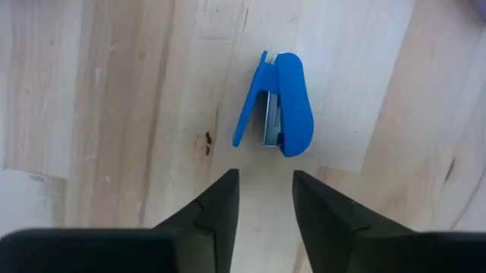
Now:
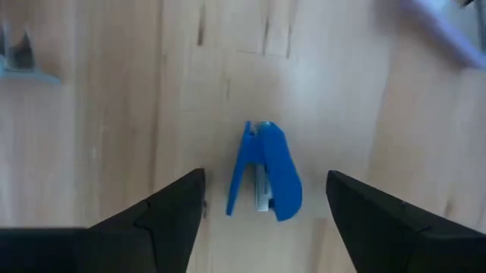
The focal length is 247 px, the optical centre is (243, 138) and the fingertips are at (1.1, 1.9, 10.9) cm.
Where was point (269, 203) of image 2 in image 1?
[279, 138]
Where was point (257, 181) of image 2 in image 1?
[267, 113]
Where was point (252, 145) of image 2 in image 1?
[267, 72]
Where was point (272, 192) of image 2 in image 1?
[282, 126]
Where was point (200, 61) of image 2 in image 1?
out of view
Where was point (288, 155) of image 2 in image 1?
[303, 85]
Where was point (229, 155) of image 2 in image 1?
[241, 89]
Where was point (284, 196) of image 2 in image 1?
[295, 130]
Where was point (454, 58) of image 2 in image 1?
[480, 13]
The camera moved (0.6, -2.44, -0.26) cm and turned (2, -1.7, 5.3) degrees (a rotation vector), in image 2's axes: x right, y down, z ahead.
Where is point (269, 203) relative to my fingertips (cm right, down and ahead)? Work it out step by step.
In image 1: (279, 138)
Lens distortion: small
Without the rotation = (279, 138) rotated by (-2, 1.7, -5.3) degrees = (287, 143)
Shift in y = 143 − 203 = -60 px
Pixels from centre = 143 − 138 = 5 px
Depth = (focal length × move down − pixels from centre × move ahead) / shift = (247 × (-2.44) − 5 × (-0.26)) / (-60) = (-602.68 − (-1.3)) / (-60) = -601.38 / (-60) = 10.0 cm
Right of the camera = (x − centre x) × depth / focal length = (269 − 243) × 10.0 / 247 = 1.1 cm
Down from the camera = (y − centre y) × depth / focal length = (203 − 138) × 10.0 / 247 = 2.6 cm
Offset = (right, down, depth) − fingertips = (1.1, 2.6, 10.0) − (1.1, 1.9, 10.9) = (0.0, 0.7, -0.9) cm
Would the fingertips close on that exact spot? yes
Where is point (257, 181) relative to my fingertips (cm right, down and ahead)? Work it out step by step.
In image 1: (267, 113)
Lens distortion: small
Without the rotation = (267, 113) rotated by (-2, 1.7, -5.3) degrees = (272, 119)
Shift in y = 119 − 181 = -62 px
Pixels from centre = 119 − 138 = -19 px
Depth = (focal length × move down − pixels from centre × move ahead) / shift = (247 × (-2.44) − (-19) × (-0.26)) / (-62) = (-602.68 − 4.94) / (-62) = -607.62 / (-62) = 9.8 cm
Right of the camera = (x − centre x) × depth / focal length = (257 − 243) × 9.8 / 247 = 0.6 cm
Down from the camera = (y − centre y) × depth / focal length = (181 − 138) × 9.8 / 247 = 1.7 cm
Offset = (right, down, depth) − fingertips = (0.6, 1.7, 9.8) − (1.1, 1.9, 10.9) = (-0.5, -0.2, -1.1) cm
Would the fingertips close on that exact spot? yes
